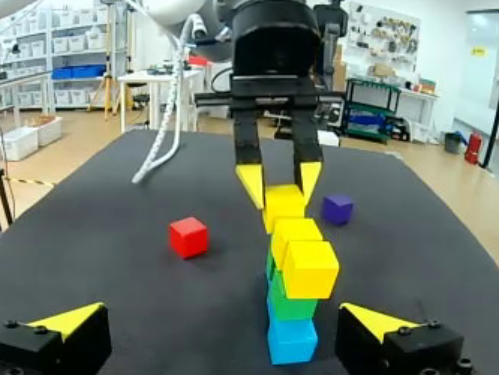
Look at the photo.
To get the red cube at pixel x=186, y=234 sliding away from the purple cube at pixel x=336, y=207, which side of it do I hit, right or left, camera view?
right

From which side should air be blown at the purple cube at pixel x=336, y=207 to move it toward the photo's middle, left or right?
right

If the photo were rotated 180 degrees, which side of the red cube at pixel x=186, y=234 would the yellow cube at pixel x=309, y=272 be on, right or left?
left

